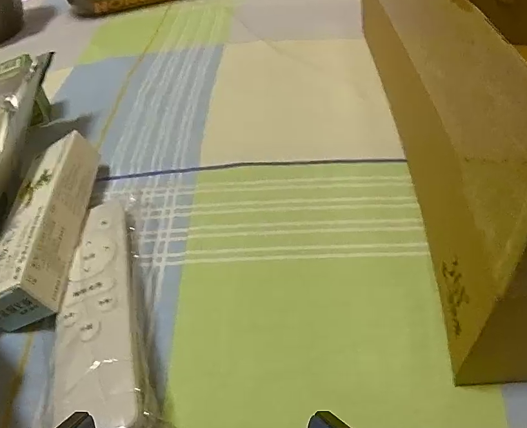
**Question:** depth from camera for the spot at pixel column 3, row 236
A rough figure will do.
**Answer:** 237mm

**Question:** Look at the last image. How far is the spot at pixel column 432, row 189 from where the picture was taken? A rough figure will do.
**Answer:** 229mm

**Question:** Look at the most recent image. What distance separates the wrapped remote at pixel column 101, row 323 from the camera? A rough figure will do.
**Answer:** 199mm

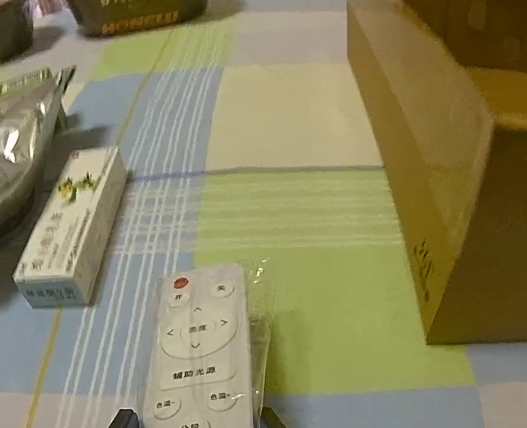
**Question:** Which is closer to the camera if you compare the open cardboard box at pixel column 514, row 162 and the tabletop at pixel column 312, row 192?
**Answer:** the open cardboard box

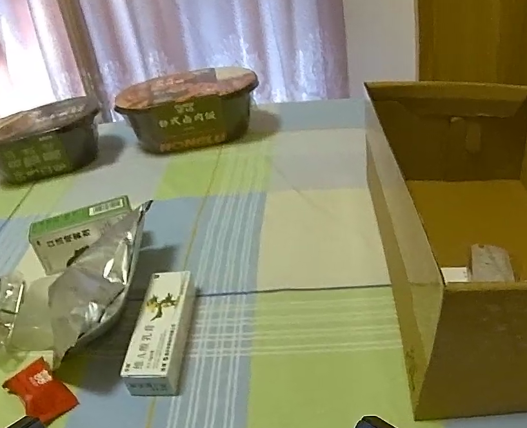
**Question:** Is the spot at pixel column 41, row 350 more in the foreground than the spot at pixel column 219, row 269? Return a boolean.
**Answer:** true

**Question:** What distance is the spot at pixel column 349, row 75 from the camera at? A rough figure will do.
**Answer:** 1542mm

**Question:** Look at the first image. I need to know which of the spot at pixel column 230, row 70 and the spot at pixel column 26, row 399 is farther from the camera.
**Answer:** the spot at pixel column 230, row 70

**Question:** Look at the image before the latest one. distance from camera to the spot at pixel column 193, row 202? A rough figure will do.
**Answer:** 323mm

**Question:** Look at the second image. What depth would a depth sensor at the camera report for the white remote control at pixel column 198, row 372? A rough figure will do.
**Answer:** 145mm

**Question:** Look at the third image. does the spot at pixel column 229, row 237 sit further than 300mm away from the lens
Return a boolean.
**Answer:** true

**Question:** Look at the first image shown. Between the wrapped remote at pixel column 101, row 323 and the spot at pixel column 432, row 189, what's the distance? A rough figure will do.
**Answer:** 169mm

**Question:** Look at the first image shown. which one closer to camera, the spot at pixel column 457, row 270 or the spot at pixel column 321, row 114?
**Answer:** the spot at pixel column 457, row 270

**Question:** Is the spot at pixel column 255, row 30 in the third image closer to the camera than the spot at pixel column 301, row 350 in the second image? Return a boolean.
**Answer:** false

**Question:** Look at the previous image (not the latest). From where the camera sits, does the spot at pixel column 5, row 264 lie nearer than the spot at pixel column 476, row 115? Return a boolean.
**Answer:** false

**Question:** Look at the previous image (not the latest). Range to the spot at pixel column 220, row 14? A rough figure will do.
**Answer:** 595mm

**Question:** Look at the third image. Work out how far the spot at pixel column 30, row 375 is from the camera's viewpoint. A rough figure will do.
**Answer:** 362mm

